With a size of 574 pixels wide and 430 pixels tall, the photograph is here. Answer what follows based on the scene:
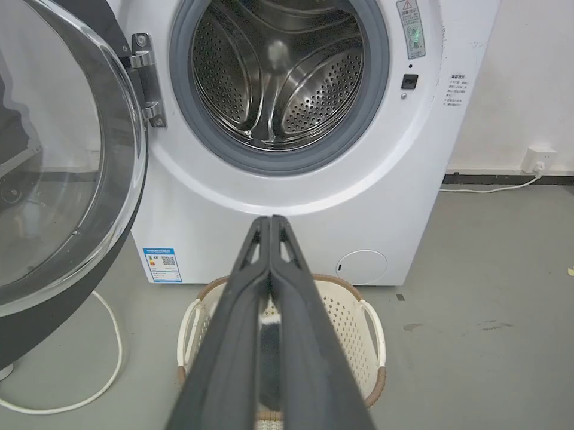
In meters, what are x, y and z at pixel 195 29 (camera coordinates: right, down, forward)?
(-0.134, -0.272, 0.411)

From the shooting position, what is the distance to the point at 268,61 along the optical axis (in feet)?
2.420

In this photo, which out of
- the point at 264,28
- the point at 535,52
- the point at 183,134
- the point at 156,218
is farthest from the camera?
the point at 535,52

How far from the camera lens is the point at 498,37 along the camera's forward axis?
2.852 feet

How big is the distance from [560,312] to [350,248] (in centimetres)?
53.9

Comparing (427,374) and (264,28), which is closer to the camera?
(427,374)

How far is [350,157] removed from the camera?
527 mm

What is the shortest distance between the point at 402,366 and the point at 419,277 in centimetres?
26.4

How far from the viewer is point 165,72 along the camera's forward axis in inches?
17.34

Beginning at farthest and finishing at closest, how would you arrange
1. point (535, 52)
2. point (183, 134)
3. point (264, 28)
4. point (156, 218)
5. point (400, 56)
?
point (535, 52) > point (264, 28) > point (156, 218) > point (183, 134) > point (400, 56)

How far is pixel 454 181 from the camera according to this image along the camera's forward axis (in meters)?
1.159

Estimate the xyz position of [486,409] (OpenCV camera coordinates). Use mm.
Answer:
(353, 347, 514)

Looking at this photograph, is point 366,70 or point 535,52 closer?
point 366,70

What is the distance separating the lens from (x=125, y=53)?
0.380 meters

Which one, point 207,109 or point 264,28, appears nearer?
point 207,109

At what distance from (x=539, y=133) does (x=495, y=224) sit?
42.1 cm

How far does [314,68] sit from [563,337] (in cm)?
83.8

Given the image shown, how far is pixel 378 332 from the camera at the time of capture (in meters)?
0.438

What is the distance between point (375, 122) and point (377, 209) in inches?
6.64

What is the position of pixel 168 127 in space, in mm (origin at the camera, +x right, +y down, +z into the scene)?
(-204, -150, 491)

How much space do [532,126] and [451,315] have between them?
0.830 m

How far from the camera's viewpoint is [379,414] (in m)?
0.506

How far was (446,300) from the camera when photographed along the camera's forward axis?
713 mm
